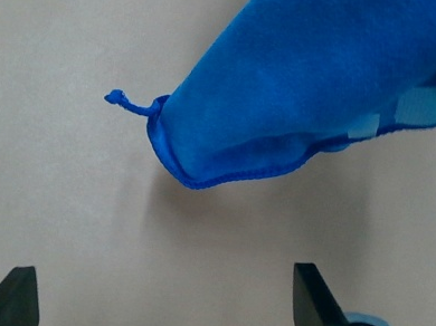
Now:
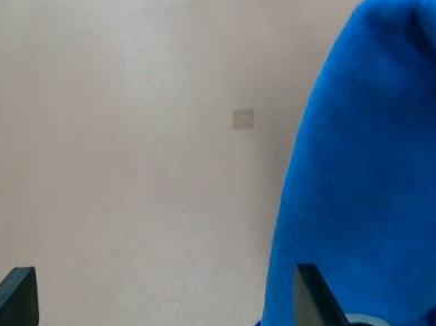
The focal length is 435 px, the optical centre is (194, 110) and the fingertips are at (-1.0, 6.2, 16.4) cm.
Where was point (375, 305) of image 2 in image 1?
[289, 104]
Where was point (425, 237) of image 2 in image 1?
[371, 64]
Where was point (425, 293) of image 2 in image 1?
[335, 113]
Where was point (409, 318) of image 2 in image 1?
[306, 129]
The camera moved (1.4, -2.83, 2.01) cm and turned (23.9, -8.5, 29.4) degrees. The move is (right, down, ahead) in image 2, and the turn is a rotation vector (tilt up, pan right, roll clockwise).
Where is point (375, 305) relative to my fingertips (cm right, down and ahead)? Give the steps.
Match in image 1: (289, 104)
Lens distortion: small
Without the rotation = (289, 104) rotated by (-23.9, 8.5, -29.4) degrees = (397, 220)
Parallax in y = 220 - 305 = -85 px
Pixels from centre = 220 - 110 = 110 px
Depth = (focal length × move down - pixels from centre × move ahead) / parallax = (435 × (-2.83) - 110 × 2.01) / (-85) = (-1231.05 - 221.1) / (-85) = -1452.15 / (-85) = 17.1 cm
Right of the camera = (x - centre x) × depth / focal length = (375 - 194) × 17.1 / 435 = 7.1 cm
Down from the camera = (y - centre y) × depth / focal length = (305 - 110) × 17.1 / 435 = 7.7 cm
Offset = (right, down, depth) - fingertips = (7.1, 7.7, 17.1) - (-1.0, 6.2, 16.4) = (8.1, 1.5, 0.7) cm
Between the fingers? no
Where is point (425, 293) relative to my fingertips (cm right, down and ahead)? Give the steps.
Match in image 1: (335, 113)
Lens distortion: small
Without the rotation = (335, 113) rotated by (-23.9, 8.5, -29.4) degrees = (449, 203)
Parallax in y = 203 - 293 = -90 px
Pixels from centre = 203 - 110 = 93 px
Depth = (focal length × move down - pixels from centre × move ahead) / parallax = (435 × (-2.83) - 93 × 2.01) / (-90) = (-1231.05 - 186.93) / (-90) = -1417.98 / (-90) = 15.8 cm
Right of the camera = (x - centre x) × depth / focal length = (425 - 194) × 15.8 / 435 = 8.4 cm
Down from the camera = (y - centre y) × depth / focal length = (293 - 110) × 15.8 / 435 = 6.6 cm
Offset = (right, down, depth) - fingertips = (8.4, 6.6, 15.8) - (-1.0, 6.2, 16.4) = (9.4, 0.4, -0.6) cm
Between the fingers? no
